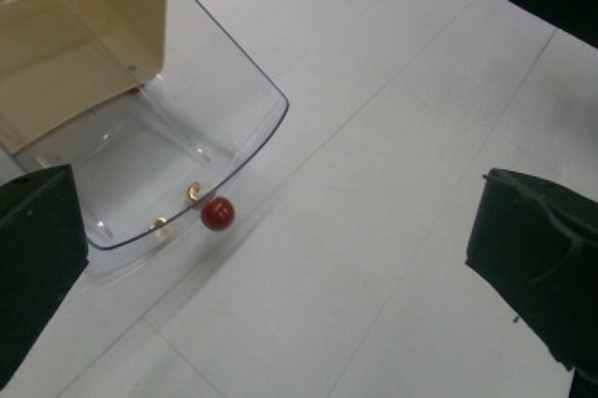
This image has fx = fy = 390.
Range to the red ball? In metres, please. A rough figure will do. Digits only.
0.19

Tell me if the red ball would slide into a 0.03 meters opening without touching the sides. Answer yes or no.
yes

